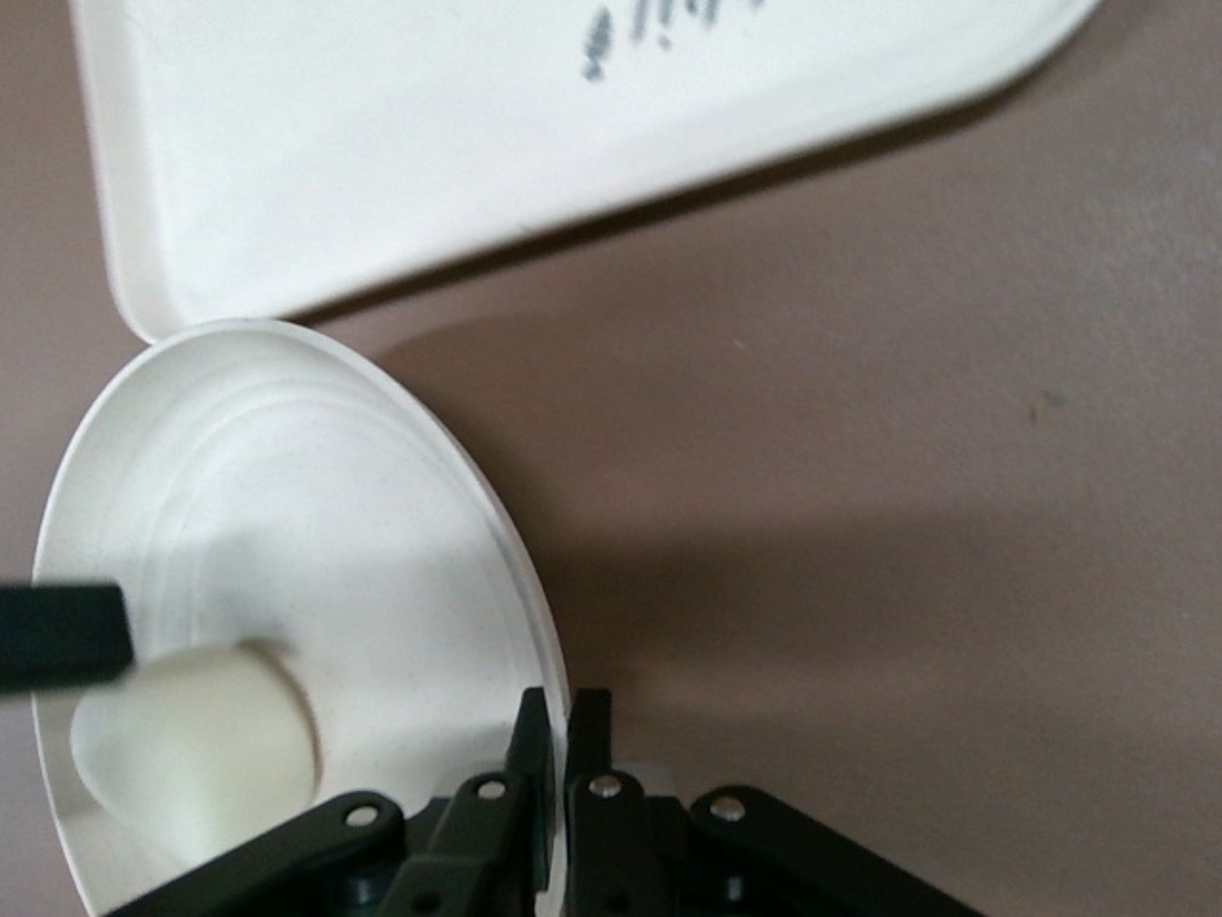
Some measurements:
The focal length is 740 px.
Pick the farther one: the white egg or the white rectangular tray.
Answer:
the white rectangular tray
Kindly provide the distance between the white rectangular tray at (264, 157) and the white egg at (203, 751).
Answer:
around 17.5 cm
